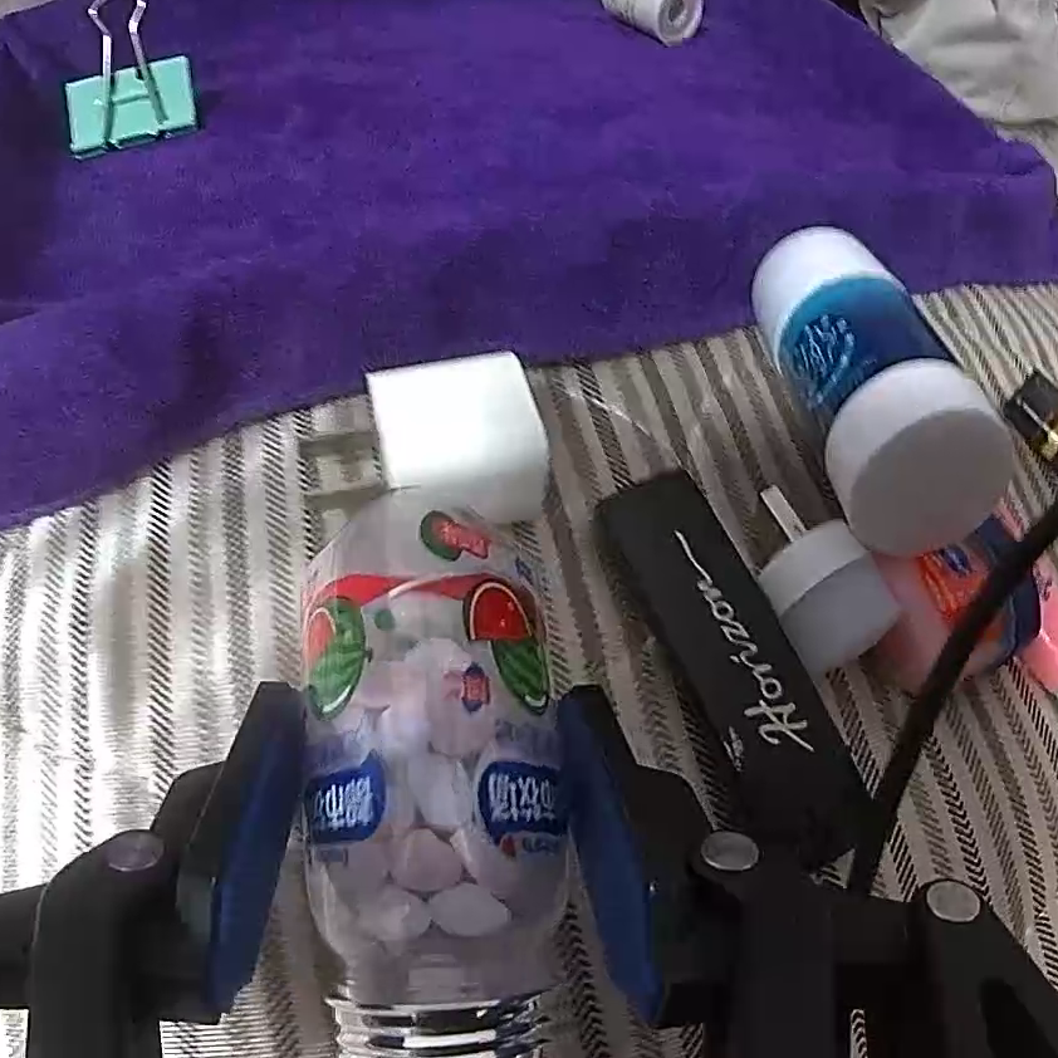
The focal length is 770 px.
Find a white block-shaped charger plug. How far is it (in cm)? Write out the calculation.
Position in the image: (461, 441)
Opposite edges: (381, 459), (545, 432)
Size in the image = sqrt((545 - 381)**2 + (459 - 432)**2) = 166 px
Actual size ~ 2.9 cm
Distance from the camera = focal length * actual size / size in the image = 770 * 2.9 / 166 = 13.5 cm
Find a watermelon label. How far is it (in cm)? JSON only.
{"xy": [430, 743], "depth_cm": 9.0}
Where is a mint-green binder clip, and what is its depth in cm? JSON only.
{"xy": [131, 102], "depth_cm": 21.0}
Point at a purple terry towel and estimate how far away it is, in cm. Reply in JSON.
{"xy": [442, 177], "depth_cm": 20.4}
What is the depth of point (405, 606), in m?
0.101
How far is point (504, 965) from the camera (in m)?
0.081
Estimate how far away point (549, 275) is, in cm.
15.1
